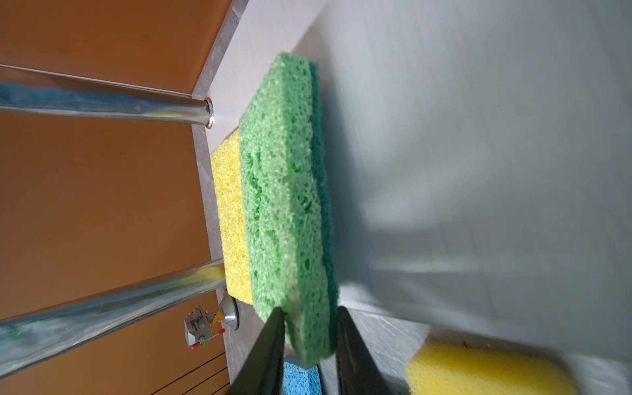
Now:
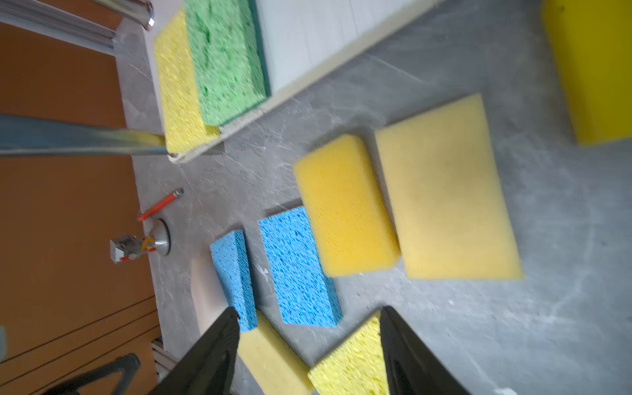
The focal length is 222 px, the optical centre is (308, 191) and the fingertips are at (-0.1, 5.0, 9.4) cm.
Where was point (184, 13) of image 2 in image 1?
[238, 142]
